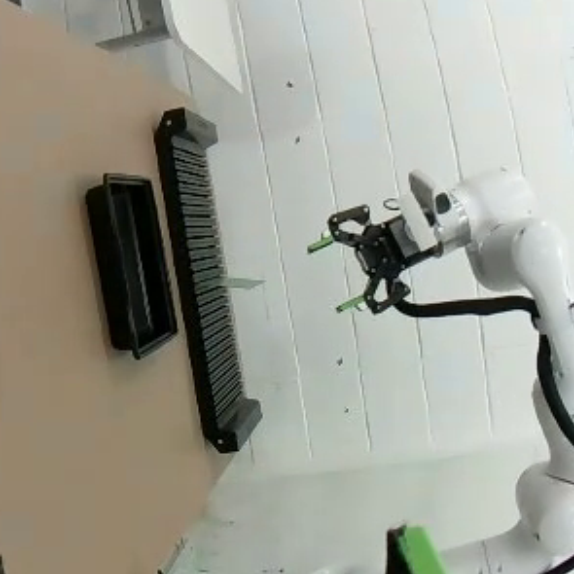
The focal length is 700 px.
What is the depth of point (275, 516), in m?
2.21
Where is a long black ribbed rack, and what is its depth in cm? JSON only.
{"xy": [230, 415], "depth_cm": 103.2}
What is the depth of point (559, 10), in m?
1.75
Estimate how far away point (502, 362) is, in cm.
200.8
